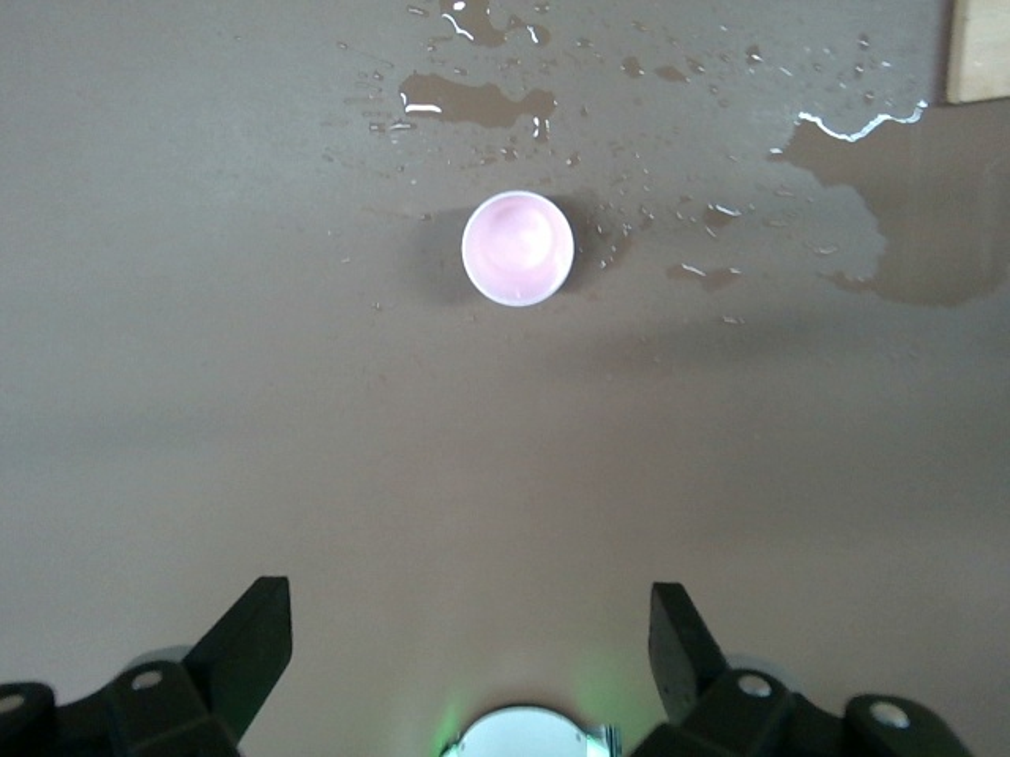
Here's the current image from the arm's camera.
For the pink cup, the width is 77 millimetres.
